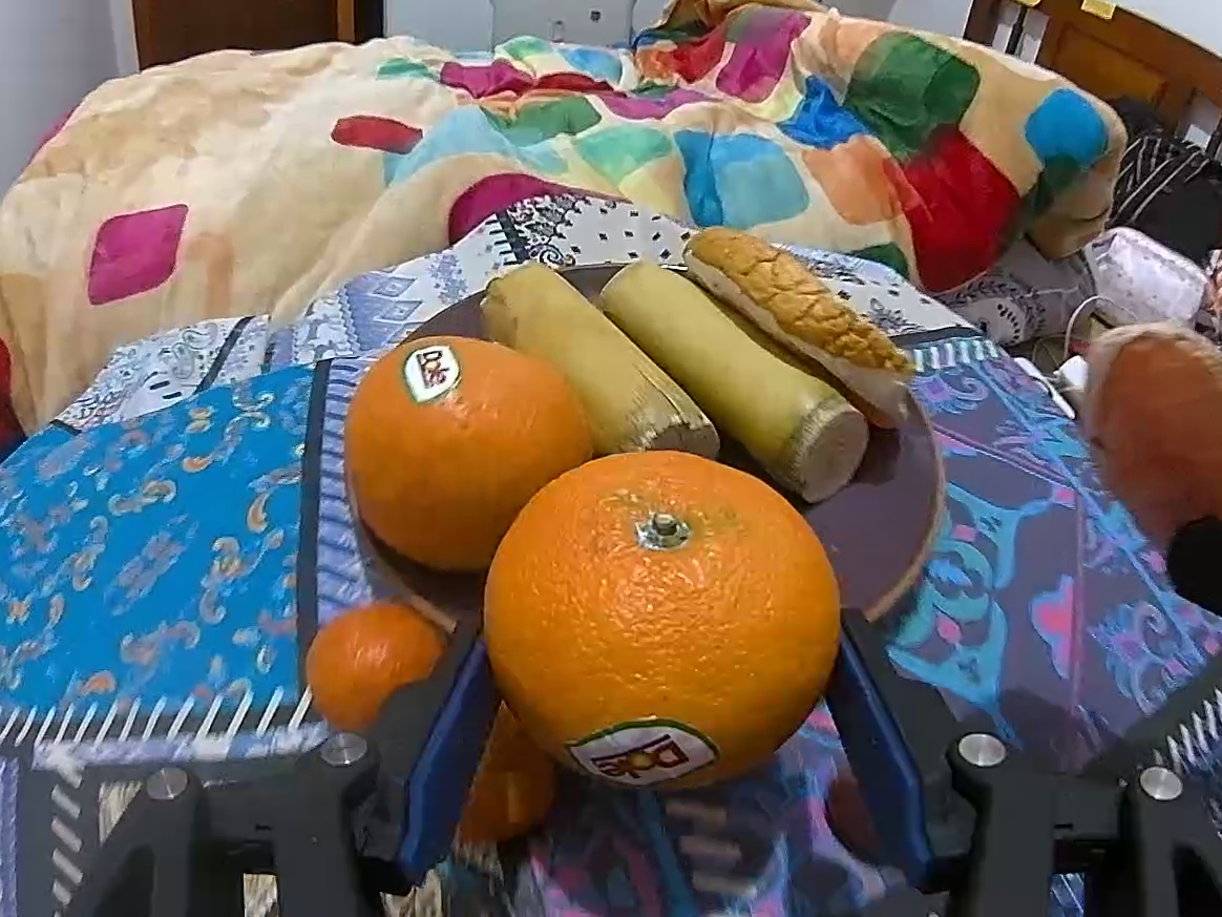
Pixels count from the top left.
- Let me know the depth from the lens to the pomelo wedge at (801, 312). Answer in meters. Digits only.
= 0.193
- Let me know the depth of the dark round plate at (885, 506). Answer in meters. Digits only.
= 0.196
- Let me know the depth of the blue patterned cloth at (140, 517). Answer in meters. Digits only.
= 0.174
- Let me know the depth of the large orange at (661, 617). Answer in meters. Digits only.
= 0.087
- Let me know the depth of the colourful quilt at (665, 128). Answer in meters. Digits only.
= 0.522
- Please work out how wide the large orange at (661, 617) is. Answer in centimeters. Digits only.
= 5.7
